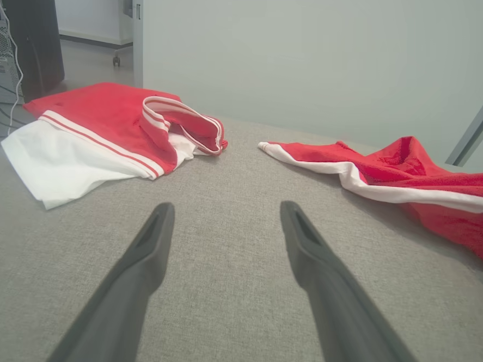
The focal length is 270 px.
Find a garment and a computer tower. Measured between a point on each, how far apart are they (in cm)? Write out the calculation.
Garment: at (114, 131), depth ≈ 32.3 cm
Computer tower: at (29, 6), depth ≈ 111.0 cm
Gap across the image ≈ 97.3 cm
Depth gap = 111.0 - 32.3 = 78.7 cm
Straight-line distance = sqrt(gap across the image^2 + depth gap^2) = sqrt(97.3^2 + 78.7^2) = 125.1 cm
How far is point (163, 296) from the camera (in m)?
0.198
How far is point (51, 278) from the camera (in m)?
0.196
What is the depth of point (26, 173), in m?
0.272
